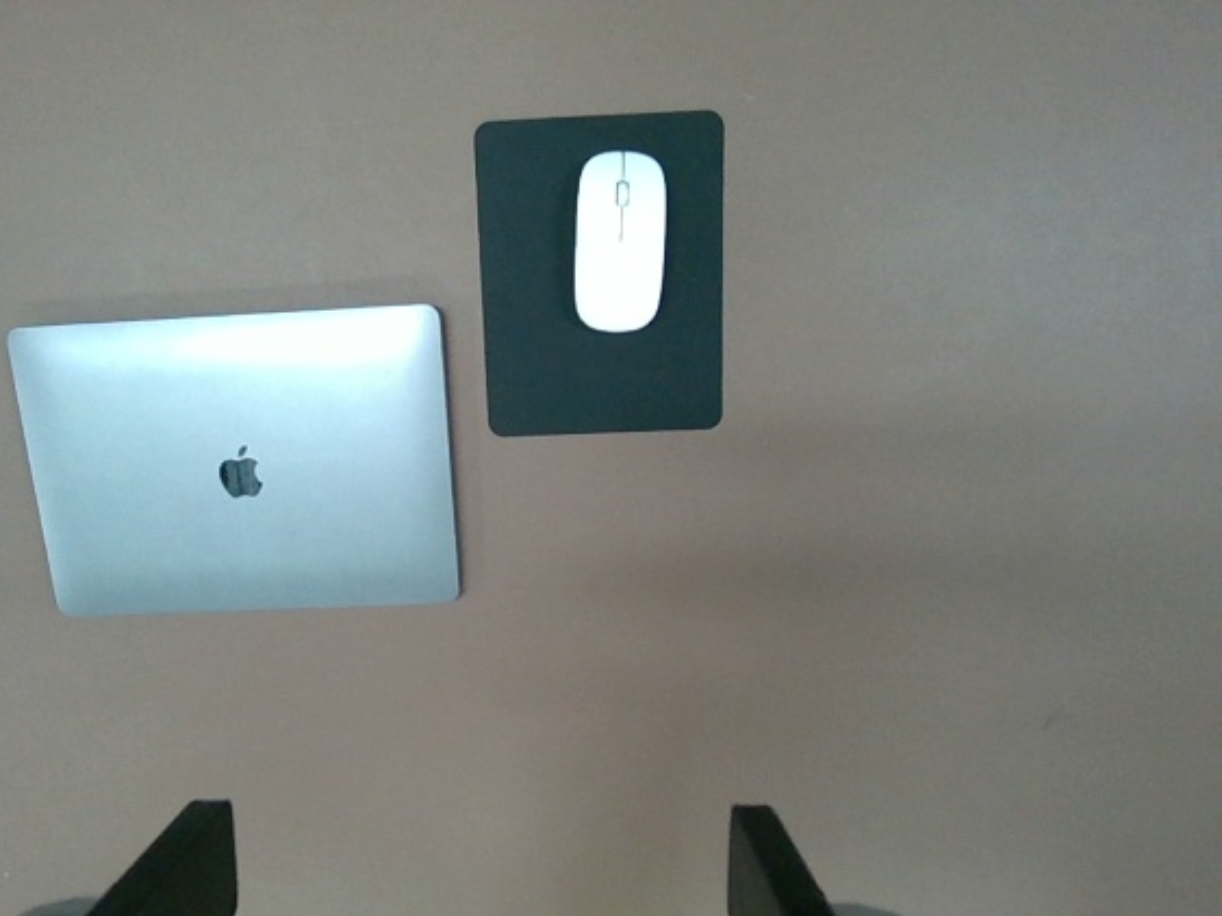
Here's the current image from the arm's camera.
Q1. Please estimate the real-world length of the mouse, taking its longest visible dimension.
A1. 0.114 m

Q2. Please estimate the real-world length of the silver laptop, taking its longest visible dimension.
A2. 0.304 m

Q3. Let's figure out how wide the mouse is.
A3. 0.059 m

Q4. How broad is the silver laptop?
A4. 0.211 m

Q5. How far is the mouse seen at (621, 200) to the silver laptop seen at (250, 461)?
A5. 0.313 m

